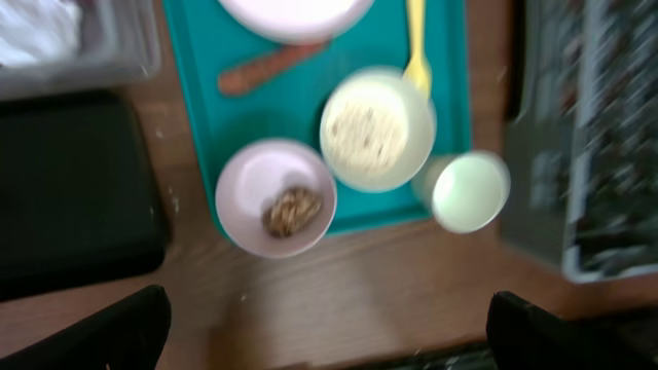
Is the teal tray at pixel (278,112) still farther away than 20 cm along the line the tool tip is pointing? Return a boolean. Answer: True
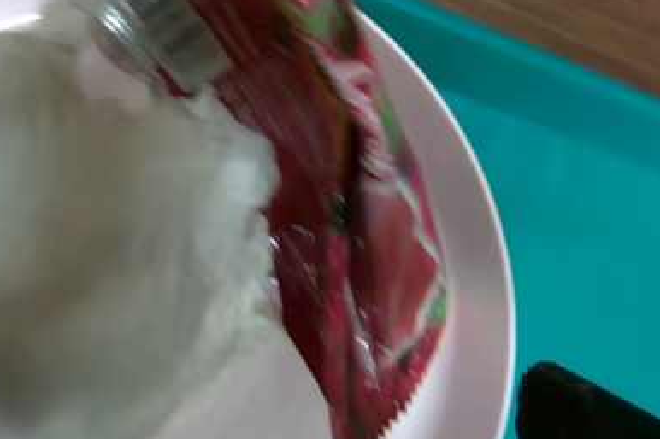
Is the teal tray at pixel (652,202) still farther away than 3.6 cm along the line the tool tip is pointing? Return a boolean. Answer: True
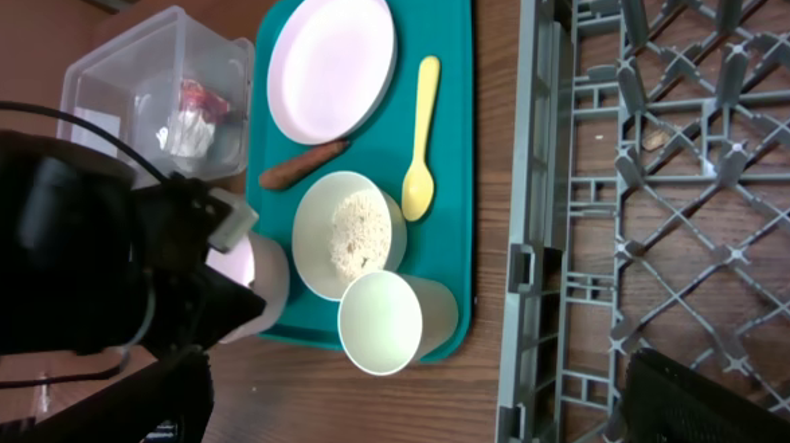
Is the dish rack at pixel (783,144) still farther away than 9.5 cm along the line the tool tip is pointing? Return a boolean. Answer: True
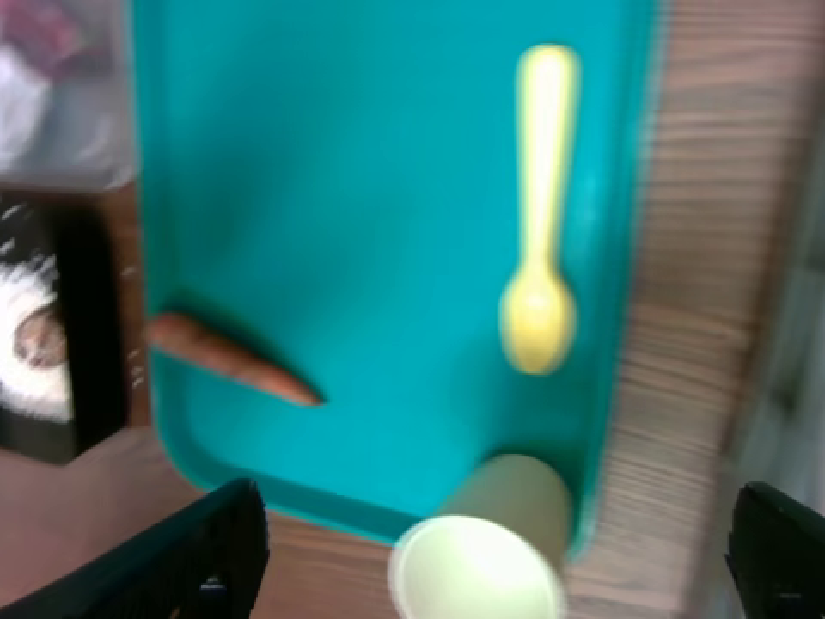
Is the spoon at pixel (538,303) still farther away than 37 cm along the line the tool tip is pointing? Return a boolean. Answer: False
